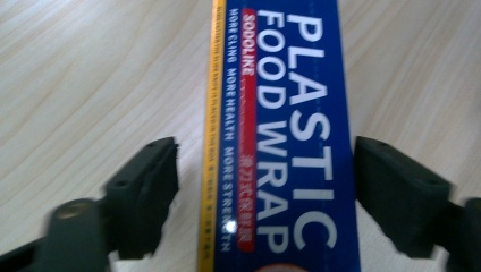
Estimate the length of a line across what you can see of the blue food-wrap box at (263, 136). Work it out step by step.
Actual size ≈ 4.9 cm
Edges: (205, 136), (348, 136)
Size in pixels = 348 - 205 = 143 px
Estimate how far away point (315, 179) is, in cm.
8.0
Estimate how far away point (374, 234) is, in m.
0.134
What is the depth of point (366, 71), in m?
0.156
